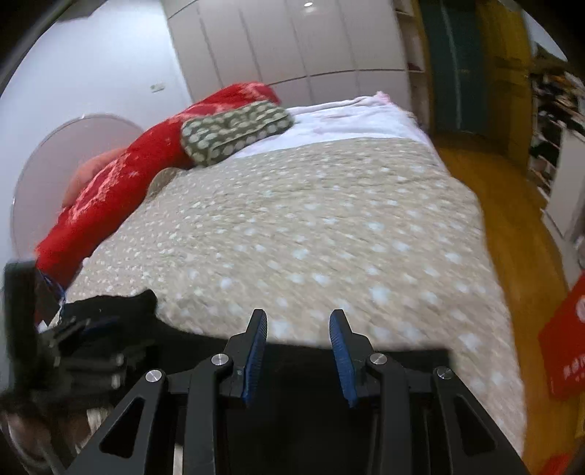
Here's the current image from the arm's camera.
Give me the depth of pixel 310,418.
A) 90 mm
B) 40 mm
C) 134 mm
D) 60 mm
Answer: C) 134 mm
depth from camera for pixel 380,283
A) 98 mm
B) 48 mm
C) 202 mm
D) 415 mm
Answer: C) 202 mm
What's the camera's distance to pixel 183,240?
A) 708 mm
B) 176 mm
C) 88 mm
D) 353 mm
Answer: D) 353 mm
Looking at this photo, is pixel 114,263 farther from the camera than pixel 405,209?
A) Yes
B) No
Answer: A) Yes
